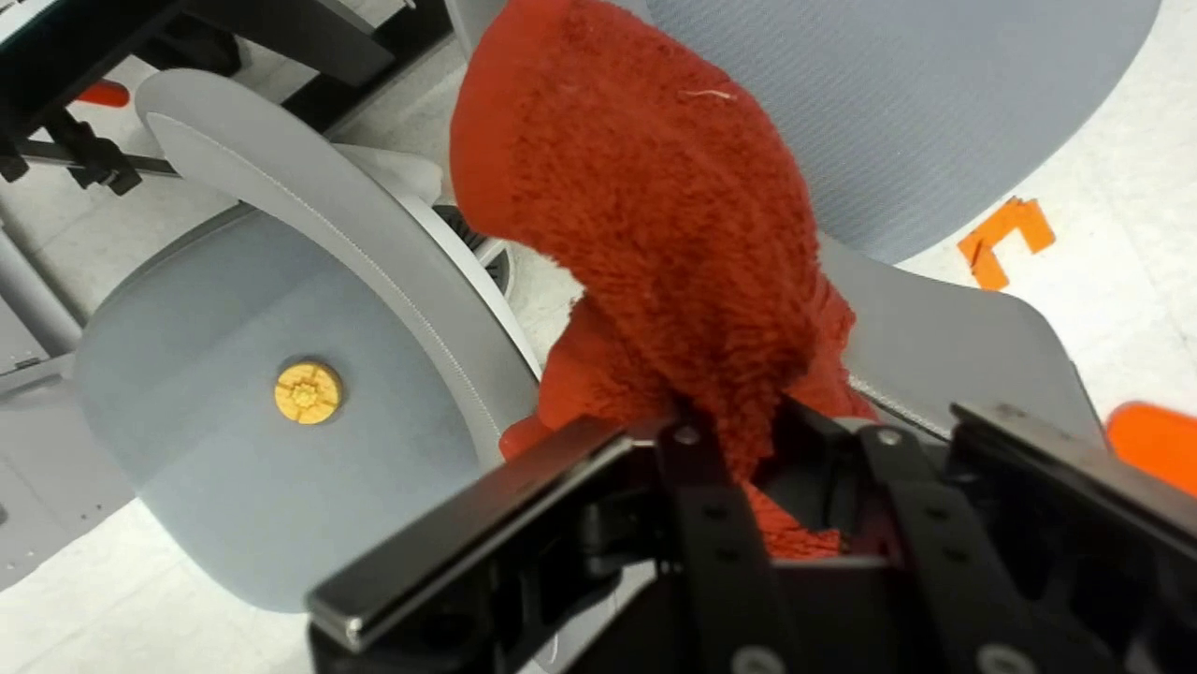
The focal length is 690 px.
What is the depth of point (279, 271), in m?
0.77
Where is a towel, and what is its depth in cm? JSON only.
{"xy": [679, 333], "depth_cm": 15.0}
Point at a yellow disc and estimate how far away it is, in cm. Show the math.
Position in the image: (305, 389)
Edge pixels: (275, 393), (340, 393)
Span in pixels = 340 − 275 = 65 px
Real span ≈ 7.3 cm
Depth = focal length × real span / span in pixels = 690 × 7.3 / 65 = 77.5 cm
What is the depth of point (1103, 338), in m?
1.23
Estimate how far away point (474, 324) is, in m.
0.36
